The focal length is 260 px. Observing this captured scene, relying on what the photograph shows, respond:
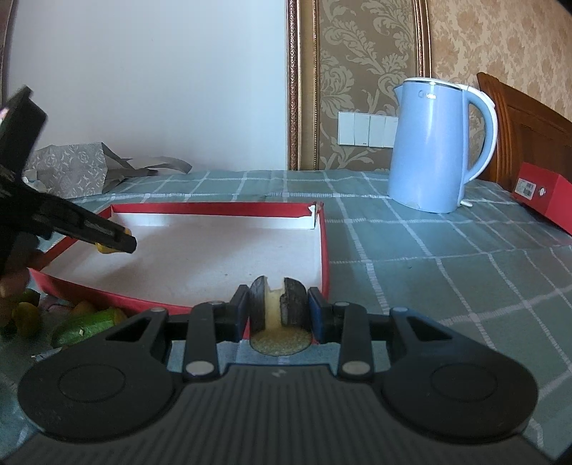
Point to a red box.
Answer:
(547, 193)

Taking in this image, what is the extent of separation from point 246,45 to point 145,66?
324mm

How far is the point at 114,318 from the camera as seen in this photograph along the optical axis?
0.541 ft

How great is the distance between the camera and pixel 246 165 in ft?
2.611

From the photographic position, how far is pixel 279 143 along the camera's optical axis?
76.9cm

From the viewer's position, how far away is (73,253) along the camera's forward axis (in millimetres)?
278

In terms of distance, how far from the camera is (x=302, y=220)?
0.343m

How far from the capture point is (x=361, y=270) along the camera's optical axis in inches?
10.75

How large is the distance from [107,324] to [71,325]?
1.44 inches

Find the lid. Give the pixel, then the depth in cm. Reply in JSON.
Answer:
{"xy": [324, 250], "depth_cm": 24.6}

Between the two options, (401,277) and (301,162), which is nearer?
(401,277)

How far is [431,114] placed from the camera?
369mm

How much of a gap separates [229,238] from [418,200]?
0.325 metres

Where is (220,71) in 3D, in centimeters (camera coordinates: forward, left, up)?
(67.3, 16.7, 45.7)

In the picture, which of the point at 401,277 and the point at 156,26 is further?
the point at 156,26

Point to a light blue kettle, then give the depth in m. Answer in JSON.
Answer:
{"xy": [433, 143], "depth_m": 0.384}

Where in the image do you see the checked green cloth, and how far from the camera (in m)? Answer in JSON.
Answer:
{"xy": [447, 268], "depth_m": 0.263}

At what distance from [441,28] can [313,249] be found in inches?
33.63

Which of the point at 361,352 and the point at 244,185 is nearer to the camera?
the point at 361,352

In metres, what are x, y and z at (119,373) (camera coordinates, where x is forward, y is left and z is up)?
(0.048, 0.037, -0.034)

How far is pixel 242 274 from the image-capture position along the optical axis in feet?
0.868
